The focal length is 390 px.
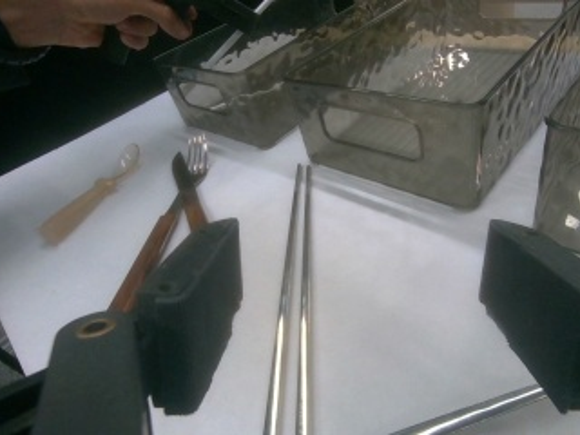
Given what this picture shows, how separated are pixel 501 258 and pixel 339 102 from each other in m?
0.20

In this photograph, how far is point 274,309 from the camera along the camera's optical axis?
234mm

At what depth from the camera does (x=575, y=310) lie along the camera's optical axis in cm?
6.4

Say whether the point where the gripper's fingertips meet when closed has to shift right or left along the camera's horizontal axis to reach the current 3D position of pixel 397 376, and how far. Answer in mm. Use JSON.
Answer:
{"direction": "right", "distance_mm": 32}

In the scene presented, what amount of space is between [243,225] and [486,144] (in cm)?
17.6

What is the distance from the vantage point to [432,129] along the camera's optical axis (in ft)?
0.73

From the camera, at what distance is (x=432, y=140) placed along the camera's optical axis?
0.23 meters

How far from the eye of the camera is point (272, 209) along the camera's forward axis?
1.004 feet

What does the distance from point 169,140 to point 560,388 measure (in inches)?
17.20

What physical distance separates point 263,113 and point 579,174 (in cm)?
25.4

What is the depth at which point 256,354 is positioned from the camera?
0.704 feet

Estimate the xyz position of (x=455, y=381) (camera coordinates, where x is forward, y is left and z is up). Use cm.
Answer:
(17.3, -7.6, -7.5)

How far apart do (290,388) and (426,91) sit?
1.007 ft

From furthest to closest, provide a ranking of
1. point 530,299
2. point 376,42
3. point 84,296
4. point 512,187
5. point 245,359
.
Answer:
point 376,42 > point 84,296 > point 512,187 > point 245,359 > point 530,299

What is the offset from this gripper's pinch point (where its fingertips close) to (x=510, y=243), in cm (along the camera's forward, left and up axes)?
(-2.7, -3.0, 0.3)

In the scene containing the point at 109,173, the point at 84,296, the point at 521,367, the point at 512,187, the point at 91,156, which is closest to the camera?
the point at 521,367

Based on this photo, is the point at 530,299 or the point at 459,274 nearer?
the point at 530,299

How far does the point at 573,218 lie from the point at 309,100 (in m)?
0.18

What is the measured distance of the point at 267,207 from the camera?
0.31m

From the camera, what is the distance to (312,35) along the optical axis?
0.37m

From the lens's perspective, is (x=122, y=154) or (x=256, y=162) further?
(x=122, y=154)

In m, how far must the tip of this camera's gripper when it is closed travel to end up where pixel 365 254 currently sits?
0.14

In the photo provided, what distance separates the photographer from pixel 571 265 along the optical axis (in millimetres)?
71

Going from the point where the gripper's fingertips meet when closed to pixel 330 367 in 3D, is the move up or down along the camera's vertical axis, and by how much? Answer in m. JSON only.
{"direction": "down", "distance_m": 0.066}

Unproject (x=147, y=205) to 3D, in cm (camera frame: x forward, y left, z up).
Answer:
(35.7, 12.4, 1.0)

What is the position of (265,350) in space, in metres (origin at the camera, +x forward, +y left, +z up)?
(0.214, 0.013, -0.072)

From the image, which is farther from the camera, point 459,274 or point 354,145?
point 354,145
